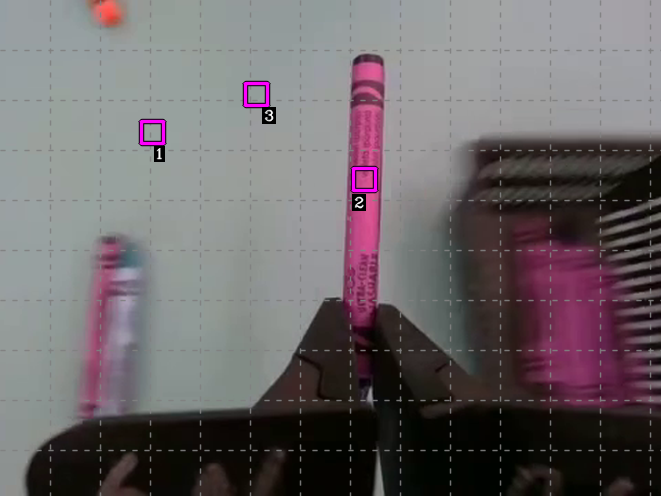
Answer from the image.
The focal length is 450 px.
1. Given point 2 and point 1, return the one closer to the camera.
Point 2
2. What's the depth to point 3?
21.3 cm
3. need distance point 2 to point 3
13.2 cm
